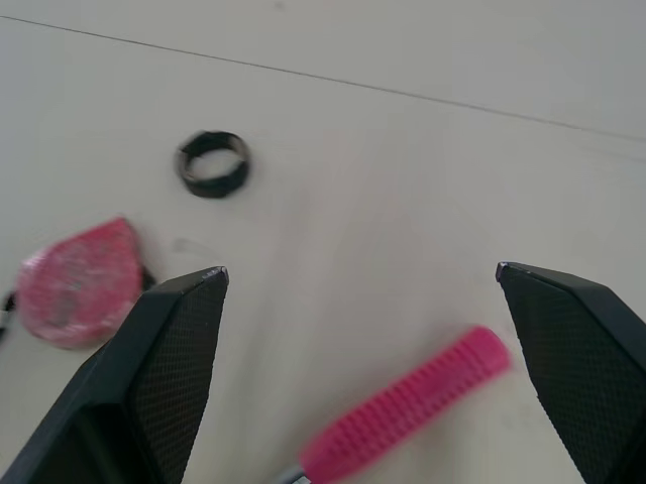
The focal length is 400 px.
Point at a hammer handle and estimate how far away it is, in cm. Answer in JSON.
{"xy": [405, 418], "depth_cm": 15.3}
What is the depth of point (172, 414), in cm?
6.6
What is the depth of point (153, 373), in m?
0.060
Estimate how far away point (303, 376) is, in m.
0.177
